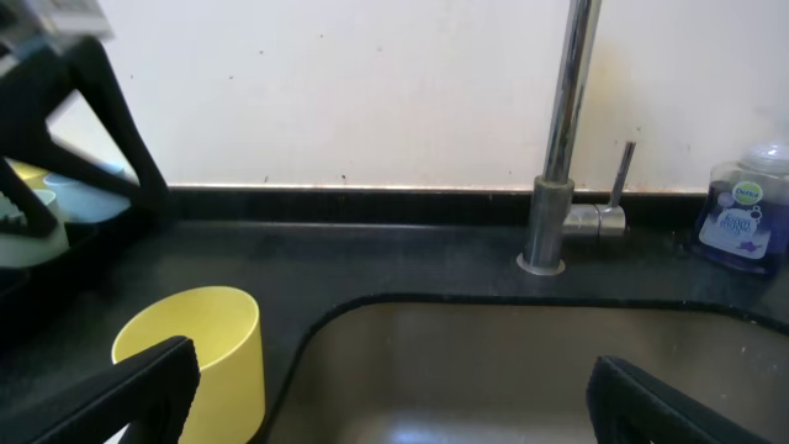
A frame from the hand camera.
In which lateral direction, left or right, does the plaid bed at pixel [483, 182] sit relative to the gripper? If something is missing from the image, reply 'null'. null
Point to a soap bottle. If something is missing from the image, reply 'null'. [746, 204]
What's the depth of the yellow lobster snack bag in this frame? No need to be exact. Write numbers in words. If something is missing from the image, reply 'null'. null
